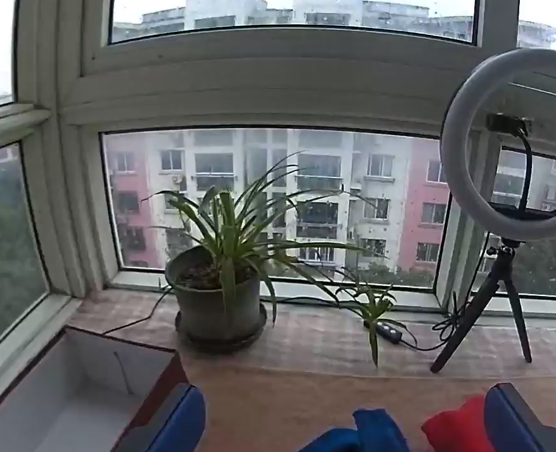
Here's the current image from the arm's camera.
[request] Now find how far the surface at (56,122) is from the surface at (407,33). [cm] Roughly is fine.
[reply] Roughly 59 cm in a straight line.
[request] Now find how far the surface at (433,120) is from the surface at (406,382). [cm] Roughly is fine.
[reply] Roughly 38 cm in a straight line.
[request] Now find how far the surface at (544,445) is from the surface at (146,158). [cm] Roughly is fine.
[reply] Roughly 72 cm in a straight line.
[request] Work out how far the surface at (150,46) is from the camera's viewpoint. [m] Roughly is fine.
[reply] It's about 0.56 m away.
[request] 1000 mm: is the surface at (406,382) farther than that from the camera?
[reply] No
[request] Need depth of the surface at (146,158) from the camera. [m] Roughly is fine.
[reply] 0.69 m, roughly.
